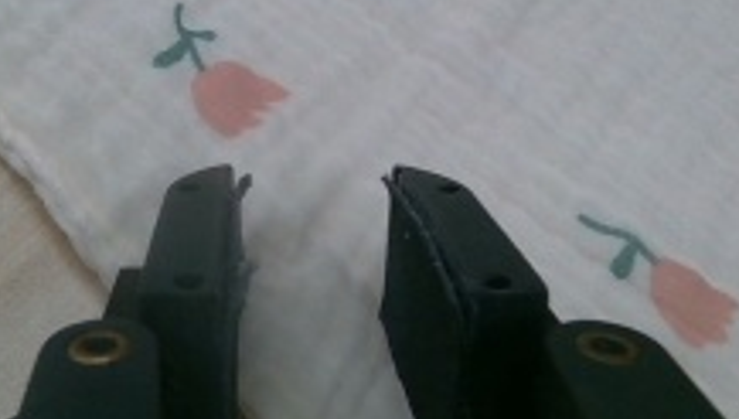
Of the two, point x=25, y=124 and point x=631, y=83, the one nearest the camera is point x=25, y=124.
Of the two, point x=291, y=148 and point x=682, y=165, the one nearest the camera is point x=291, y=148.
Of the two, point x=32, y=390 and point x=505, y=134, the one nearest the camera is point x=32, y=390.
Point x=631, y=39 is at a depth of 17.2 centimeters.
Point x=291, y=148 lies at a distance from point x=631, y=39 of about 9.4 centimeters.
